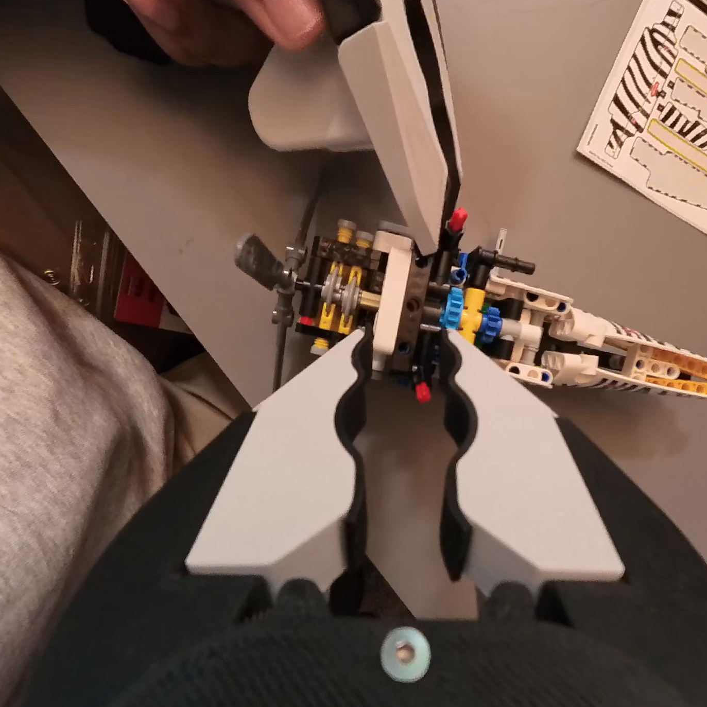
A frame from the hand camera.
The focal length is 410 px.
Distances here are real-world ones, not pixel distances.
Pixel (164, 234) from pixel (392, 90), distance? 13.5 centimetres
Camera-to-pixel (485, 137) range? 21.0 centimetres
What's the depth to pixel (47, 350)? 22.1 centimetres
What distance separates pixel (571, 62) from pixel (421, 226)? 15.7 centimetres
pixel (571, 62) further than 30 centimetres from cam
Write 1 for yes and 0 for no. 0
